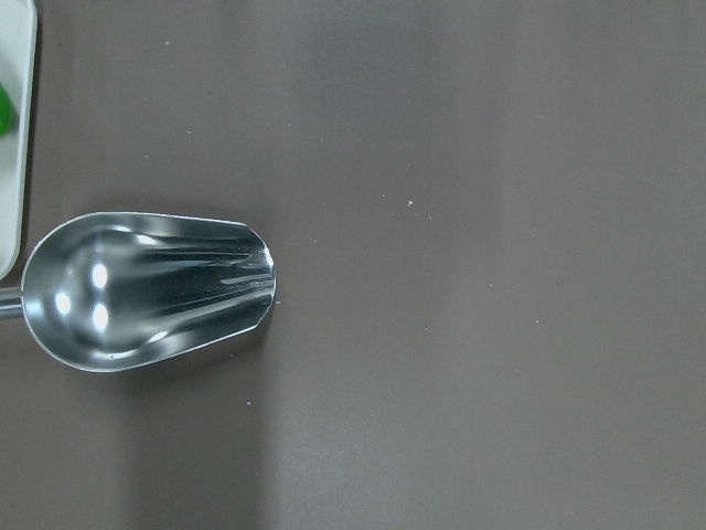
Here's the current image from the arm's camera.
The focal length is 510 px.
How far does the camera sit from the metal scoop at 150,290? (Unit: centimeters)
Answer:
Approximately 33.0cm.
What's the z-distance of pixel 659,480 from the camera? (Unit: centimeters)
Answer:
That's 35.2cm.
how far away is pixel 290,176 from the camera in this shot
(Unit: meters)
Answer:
Approximately 0.352m.
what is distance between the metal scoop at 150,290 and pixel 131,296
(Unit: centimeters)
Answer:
It's about 1.2cm.
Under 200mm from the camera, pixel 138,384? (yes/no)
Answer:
No
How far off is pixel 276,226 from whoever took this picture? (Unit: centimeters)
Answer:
Depth: 35.1cm.
